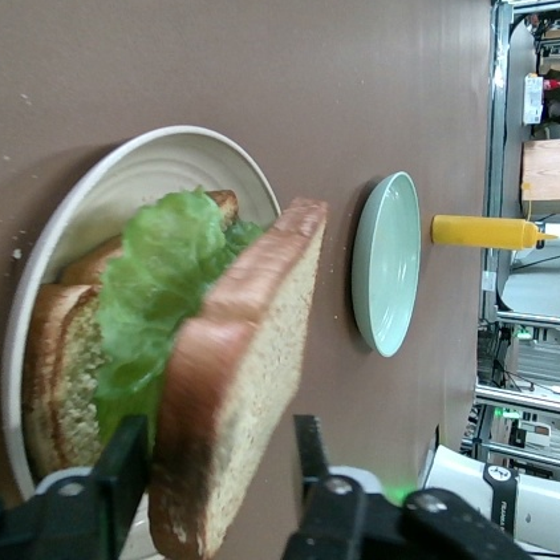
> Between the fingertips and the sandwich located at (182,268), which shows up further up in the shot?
The sandwich located at (182,268).
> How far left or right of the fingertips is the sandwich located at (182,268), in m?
Left: 0.014 m.
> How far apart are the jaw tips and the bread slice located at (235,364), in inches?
2.1 in.
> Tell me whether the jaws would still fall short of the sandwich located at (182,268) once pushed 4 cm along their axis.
No.
